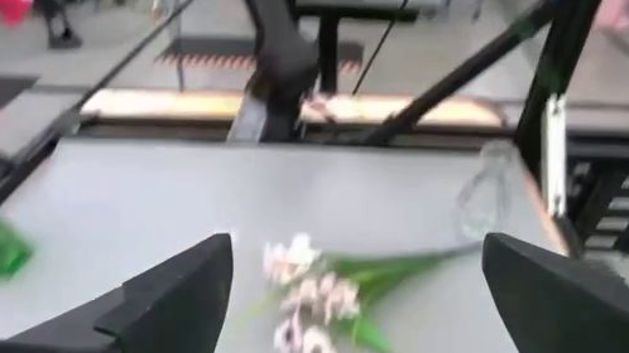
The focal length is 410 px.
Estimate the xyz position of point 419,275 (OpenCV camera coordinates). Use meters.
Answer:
(0.116, 0.109, 0.445)

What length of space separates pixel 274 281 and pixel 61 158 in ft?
1.372

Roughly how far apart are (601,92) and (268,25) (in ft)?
9.518

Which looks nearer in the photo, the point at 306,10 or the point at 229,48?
the point at 306,10

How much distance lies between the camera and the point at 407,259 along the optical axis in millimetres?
441

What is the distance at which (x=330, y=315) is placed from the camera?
394mm

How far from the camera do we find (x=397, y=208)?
527 mm

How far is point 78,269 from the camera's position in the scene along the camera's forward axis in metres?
0.464

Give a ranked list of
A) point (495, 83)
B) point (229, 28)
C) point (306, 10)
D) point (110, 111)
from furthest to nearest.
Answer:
point (229, 28) → point (495, 83) → point (306, 10) → point (110, 111)

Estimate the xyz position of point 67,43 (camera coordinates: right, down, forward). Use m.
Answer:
(-1.980, -1.068, 3.315)

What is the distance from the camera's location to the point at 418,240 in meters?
0.485

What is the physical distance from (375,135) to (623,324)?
0.562 m

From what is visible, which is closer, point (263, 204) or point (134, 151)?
point (263, 204)

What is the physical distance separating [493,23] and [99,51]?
3253 millimetres

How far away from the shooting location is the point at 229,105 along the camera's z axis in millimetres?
752

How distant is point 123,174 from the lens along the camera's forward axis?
0.597 metres

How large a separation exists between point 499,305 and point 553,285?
2.3 cm

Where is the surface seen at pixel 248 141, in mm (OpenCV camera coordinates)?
(-104, -54, 648)

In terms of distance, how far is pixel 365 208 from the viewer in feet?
1.732

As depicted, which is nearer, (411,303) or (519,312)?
(519,312)

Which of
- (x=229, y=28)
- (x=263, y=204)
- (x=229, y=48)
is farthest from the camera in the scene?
(x=229, y=28)

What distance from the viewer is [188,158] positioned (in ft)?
2.043

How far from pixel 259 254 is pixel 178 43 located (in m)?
3.105
